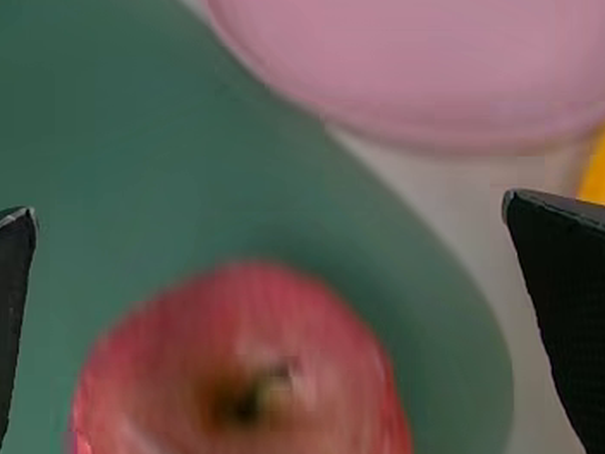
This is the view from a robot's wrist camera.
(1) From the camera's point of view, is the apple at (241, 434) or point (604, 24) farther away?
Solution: point (604, 24)
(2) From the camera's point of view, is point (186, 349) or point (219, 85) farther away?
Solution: point (219, 85)
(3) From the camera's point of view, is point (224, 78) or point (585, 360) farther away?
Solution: point (224, 78)
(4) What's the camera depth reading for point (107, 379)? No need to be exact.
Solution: 6 inches
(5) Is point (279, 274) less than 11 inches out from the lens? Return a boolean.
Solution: true
